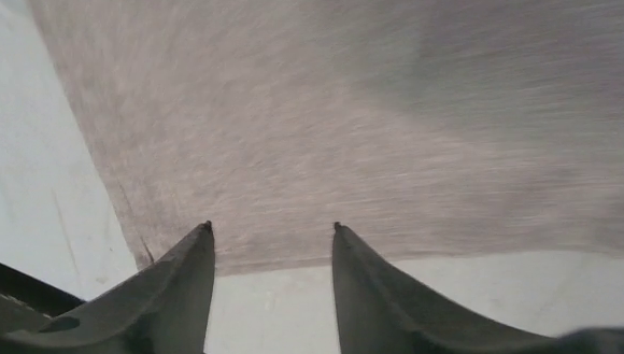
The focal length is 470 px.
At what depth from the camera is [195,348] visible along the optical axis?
0.11 metres

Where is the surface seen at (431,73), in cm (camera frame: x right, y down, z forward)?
(4.6, -4.0, 18.5)

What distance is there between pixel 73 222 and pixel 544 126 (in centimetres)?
24.2

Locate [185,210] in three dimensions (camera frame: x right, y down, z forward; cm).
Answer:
(-6.6, 1.7, 23.7)

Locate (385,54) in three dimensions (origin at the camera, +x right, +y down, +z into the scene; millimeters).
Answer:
(28, -48, 185)

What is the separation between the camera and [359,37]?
18.3cm

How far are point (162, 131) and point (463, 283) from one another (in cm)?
16.1

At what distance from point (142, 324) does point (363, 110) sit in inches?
5.60

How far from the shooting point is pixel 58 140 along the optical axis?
23.4 centimetres

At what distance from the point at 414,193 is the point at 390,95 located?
0.05 meters

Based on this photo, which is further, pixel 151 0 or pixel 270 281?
pixel 270 281

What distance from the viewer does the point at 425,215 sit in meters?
0.21

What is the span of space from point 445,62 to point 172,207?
14.8 centimetres

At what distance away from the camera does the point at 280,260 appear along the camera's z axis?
0.24m

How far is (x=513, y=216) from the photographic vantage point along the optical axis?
20.6 centimetres

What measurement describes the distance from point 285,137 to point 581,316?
0.520 feet

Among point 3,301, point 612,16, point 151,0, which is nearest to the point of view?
point 612,16

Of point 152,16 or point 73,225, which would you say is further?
point 73,225

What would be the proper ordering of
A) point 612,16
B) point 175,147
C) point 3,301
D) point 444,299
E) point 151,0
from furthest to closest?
1. point 3,301
2. point 175,147
3. point 151,0
4. point 612,16
5. point 444,299

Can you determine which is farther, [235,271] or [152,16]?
[235,271]

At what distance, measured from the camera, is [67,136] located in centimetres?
23.2

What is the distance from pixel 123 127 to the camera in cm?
22.4

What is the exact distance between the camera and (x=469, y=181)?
20.2 centimetres
